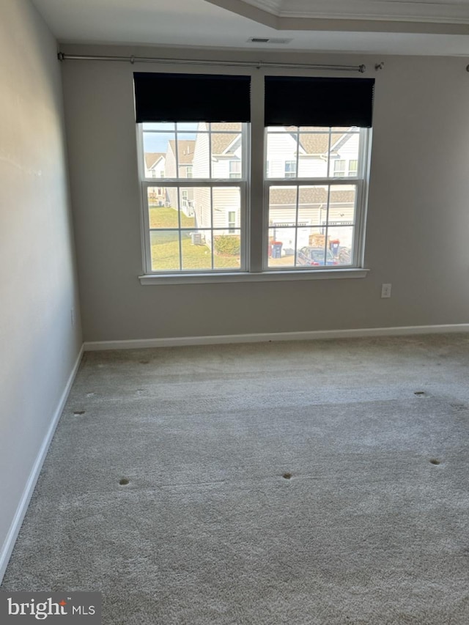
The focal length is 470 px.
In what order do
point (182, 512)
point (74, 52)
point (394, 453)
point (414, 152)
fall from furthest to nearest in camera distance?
point (414, 152), point (74, 52), point (394, 453), point (182, 512)

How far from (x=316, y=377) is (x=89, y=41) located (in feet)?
9.40

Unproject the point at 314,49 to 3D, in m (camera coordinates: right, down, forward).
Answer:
(0.60, -1.99, 3.51)

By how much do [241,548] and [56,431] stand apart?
135 centimetres

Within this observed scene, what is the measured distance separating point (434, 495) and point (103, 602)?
1.45m

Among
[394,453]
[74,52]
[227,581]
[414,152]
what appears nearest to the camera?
[227,581]

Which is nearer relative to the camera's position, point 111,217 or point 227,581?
point 227,581

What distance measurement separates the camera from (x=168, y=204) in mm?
3750

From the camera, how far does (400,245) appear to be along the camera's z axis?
160 inches

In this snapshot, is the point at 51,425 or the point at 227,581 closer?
the point at 227,581

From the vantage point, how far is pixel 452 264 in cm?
421

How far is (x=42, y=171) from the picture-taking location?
2.66m

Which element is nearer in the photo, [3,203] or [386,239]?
[3,203]

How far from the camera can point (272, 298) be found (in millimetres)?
4023

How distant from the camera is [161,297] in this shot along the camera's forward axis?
3.87 meters

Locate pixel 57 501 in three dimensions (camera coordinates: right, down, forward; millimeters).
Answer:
(-781, 834, 2053)

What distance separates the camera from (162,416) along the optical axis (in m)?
2.79

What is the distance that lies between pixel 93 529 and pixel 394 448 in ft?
5.06

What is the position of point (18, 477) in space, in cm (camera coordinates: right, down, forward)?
(-90, 69, 193)

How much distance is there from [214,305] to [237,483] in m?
1.99

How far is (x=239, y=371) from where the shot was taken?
3463 millimetres

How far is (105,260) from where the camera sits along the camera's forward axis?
3.72 metres

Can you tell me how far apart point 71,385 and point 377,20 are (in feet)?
10.4
